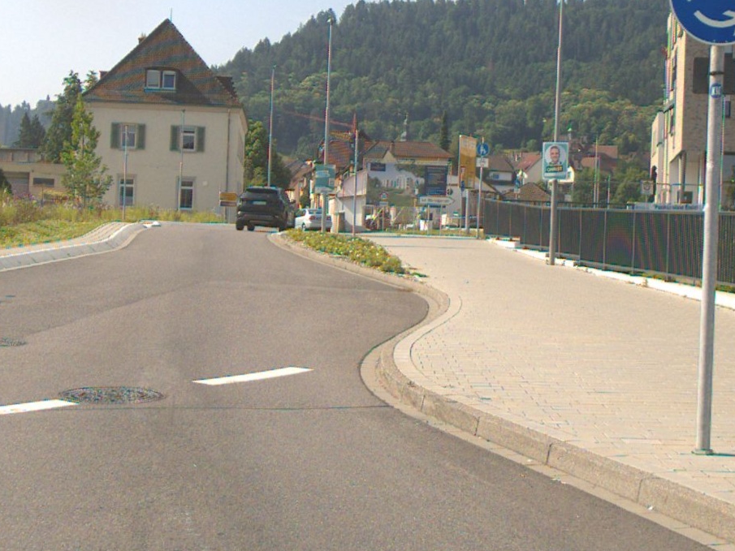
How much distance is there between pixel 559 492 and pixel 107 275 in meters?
13.8

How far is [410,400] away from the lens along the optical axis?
10.0 m

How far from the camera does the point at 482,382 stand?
10.3 metres

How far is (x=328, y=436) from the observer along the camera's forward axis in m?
8.45

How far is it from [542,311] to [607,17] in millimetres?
9433

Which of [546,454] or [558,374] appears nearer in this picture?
[546,454]

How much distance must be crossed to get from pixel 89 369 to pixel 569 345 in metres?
4.80

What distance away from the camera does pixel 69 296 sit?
55.6 feet

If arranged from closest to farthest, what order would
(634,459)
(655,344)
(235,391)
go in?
1. (634,459)
2. (235,391)
3. (655,344)

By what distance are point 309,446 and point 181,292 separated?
1046 cm

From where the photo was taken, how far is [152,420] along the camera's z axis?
8616 mm

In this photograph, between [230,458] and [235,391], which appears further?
[235,391]

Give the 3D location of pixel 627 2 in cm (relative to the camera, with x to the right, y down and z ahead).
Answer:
(152, -153, 770)

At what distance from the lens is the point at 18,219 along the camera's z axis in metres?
34.0

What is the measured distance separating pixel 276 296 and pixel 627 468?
38.3 feet

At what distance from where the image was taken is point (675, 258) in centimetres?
2239

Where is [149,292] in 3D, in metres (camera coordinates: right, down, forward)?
(-2.99, 0.23, 17.90)

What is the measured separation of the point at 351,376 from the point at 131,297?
6755mm

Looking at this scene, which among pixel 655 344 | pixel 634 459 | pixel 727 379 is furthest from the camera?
pixel 655 344

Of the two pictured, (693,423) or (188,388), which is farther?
(188,388)

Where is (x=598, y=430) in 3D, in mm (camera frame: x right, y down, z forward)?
(1424, 905, 8216)

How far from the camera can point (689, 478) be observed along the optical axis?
290 inches

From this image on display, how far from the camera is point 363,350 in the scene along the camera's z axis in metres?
13.1
